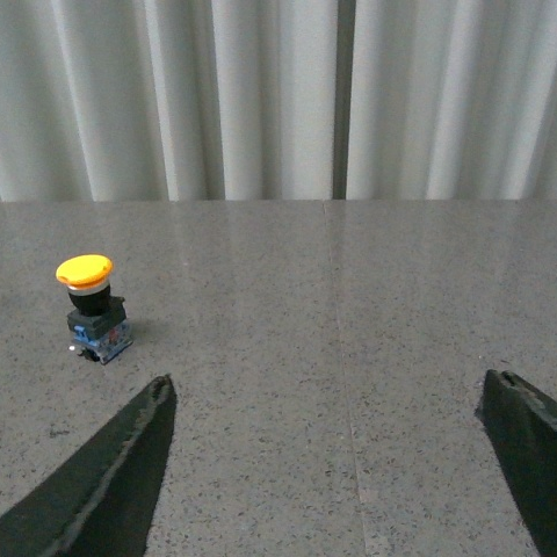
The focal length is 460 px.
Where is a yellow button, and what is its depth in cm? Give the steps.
Pixel: (84, 272)
Endpoints: (57, 277), (113, 266)
Size in pixels = sqrt((113 - 57)^2 + (277 - 266)^2) = 57 px
True size ≈ 3.8 cm
Depth = focal length * true size / size in pixels = 460 * 3.8 / 57 = 30.7 cm
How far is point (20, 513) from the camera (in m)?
0.06
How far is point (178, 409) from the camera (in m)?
0.31
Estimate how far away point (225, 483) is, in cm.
26.3
